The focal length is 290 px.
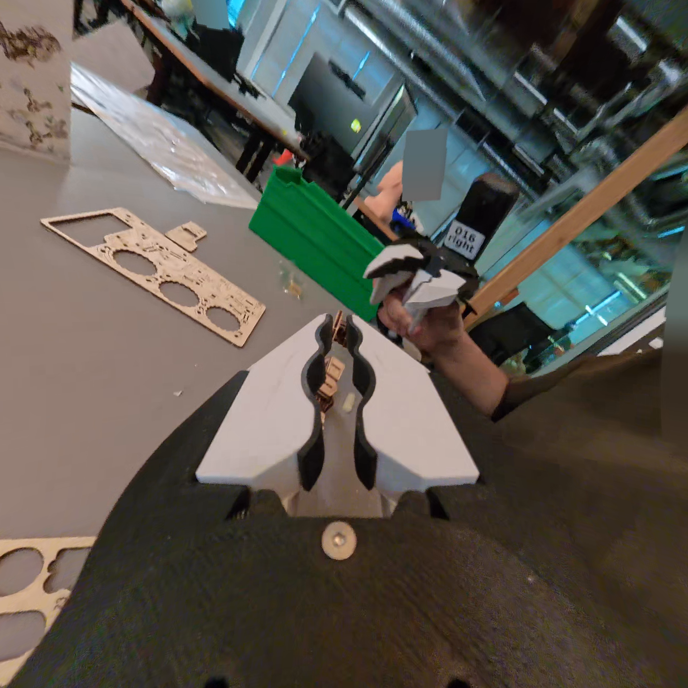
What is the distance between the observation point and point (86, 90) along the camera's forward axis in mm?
418

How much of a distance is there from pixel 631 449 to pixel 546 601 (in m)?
0.270

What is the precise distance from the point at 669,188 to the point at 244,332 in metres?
4.188

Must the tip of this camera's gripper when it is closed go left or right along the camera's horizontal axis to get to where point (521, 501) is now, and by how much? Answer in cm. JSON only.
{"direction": "right", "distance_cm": 3.7}

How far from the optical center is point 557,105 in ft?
11.266

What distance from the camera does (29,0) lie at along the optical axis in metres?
0.216

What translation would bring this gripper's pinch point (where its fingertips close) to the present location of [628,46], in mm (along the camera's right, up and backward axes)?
(1884, 1958, -1758)

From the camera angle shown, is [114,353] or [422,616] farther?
[114,353]

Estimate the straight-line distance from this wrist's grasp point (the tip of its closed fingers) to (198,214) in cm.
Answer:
34.8

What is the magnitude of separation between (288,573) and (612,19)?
4392 mm

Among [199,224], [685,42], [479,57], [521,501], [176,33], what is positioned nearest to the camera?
[521,501]

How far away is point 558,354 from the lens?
14.155 ft

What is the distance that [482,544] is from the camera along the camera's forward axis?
0.050 meters

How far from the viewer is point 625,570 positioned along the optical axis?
17.0cm

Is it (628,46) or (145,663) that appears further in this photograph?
(628,46)

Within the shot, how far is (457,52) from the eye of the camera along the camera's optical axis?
3898mm

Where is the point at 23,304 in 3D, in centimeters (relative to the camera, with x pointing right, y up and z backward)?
(-18.4, 2.3, -16.6)

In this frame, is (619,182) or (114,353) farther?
(619,182)

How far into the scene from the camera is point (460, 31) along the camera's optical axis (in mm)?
3512

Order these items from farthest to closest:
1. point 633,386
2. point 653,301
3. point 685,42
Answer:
point 685,42, point 653,301, point 633,386

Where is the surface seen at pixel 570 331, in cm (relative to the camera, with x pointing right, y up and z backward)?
(382.7, 20.3, -488.2)

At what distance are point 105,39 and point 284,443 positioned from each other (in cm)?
288.1

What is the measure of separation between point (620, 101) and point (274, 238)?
13.659 ft

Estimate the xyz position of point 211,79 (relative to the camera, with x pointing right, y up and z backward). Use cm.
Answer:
(-83.4, 166.0, -181.3)

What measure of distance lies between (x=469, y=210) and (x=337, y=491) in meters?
0.297

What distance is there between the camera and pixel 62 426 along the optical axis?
140 mm

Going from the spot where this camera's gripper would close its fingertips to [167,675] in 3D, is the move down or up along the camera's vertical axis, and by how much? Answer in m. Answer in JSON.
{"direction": "down", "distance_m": 0.057}
